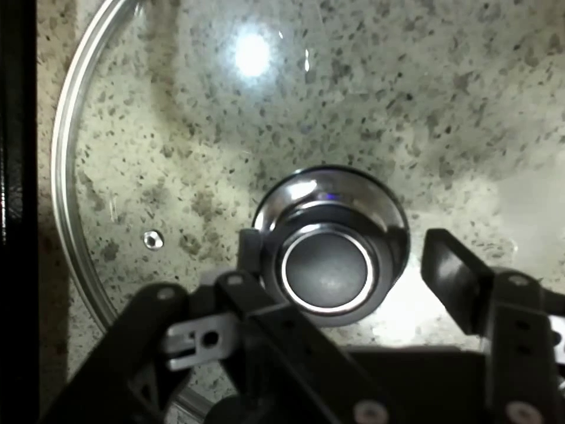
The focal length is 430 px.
1. Range to the spot at (429, 384)? Give it in inches. Tell me briefly.
3.4 in, roughly.
2. Estimate depth: the spot at (559, 289). Give it in inches. Tell me briefly.
Depth: 7.7 in.
3. Is the spot at (436, 21) nearer than 8 in to the camera or not? Answer yes or no.
Yes.
4. What's the depth of the spot at (38, 151) in this frame? Give it in inches. Tell me briefly.
Depth: 8.3 in.
5. I want to know how far the spot at (512, 123) is from the camera. Give it in inches. Answer in a sentence.
I'd say 7.0 in.
